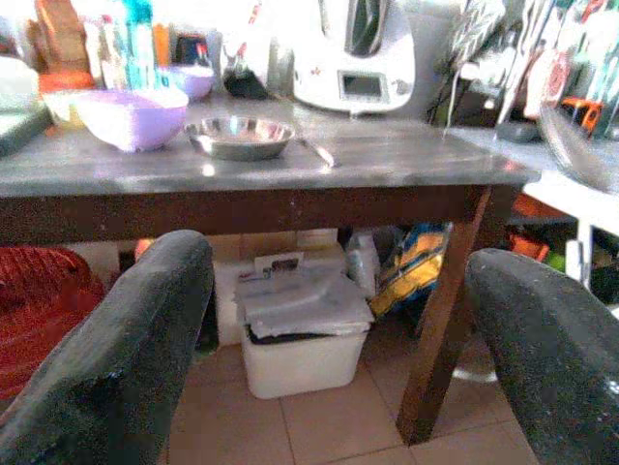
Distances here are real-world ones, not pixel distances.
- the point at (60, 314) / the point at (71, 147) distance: 0.287 m
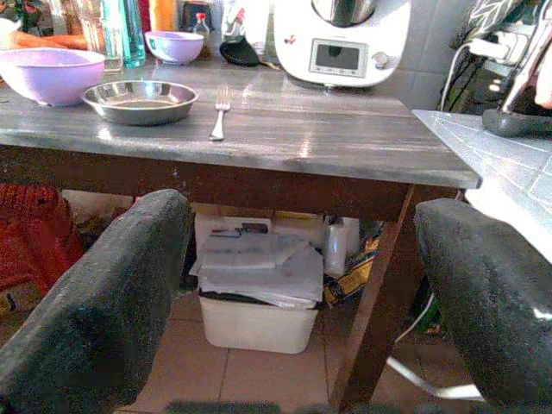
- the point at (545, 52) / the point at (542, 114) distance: 0.112 m
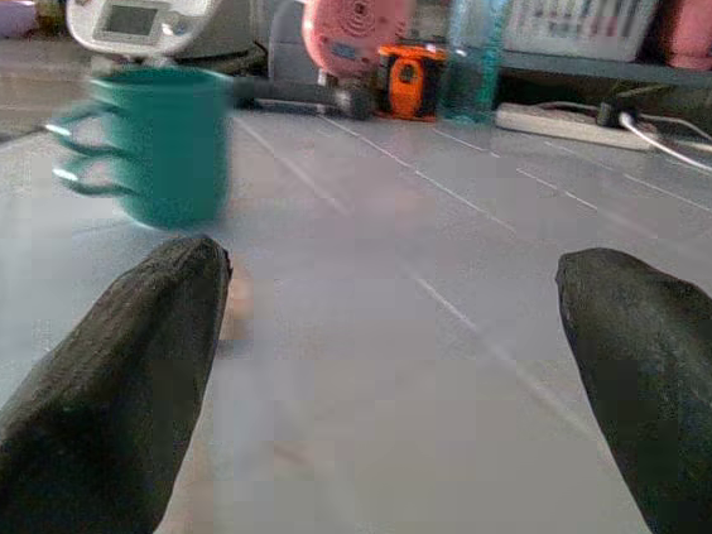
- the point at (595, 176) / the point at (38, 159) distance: 0.510 m
